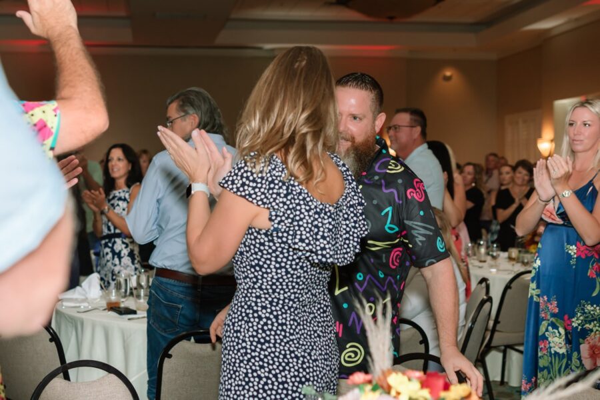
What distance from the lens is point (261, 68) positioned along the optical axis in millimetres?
14320

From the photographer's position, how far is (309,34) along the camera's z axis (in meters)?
13.0

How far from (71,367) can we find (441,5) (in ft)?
34.8

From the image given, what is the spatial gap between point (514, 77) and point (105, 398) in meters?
13.7

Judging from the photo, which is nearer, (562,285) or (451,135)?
(562,285)

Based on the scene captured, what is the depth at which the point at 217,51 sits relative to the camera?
1438cm

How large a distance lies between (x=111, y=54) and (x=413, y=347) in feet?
40.8

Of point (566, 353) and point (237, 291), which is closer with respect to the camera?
point (237, 291)

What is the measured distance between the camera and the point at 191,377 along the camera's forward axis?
266cm

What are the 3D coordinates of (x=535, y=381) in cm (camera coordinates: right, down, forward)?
(128, 99, 370)

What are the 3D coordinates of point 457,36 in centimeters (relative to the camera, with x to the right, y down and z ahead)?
(310, -322, 1337)

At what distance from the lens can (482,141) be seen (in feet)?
50.1

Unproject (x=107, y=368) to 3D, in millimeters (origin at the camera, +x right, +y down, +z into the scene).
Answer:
(-646, 565, 2281)

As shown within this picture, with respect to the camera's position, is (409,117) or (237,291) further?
(409,117)

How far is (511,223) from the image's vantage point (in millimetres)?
7711

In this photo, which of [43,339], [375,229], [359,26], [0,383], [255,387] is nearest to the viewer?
[0,383]

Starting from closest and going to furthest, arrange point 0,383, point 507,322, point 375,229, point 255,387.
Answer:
point 0,383, point 255,387, point 375,229, point 507,322

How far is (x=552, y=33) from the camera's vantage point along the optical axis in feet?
40.4

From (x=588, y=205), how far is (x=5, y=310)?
3.54m

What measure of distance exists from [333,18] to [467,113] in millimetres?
4193

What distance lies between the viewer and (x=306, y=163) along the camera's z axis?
1.72m

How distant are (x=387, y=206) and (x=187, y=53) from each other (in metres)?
12.7

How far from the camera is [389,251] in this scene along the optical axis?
7.69ft
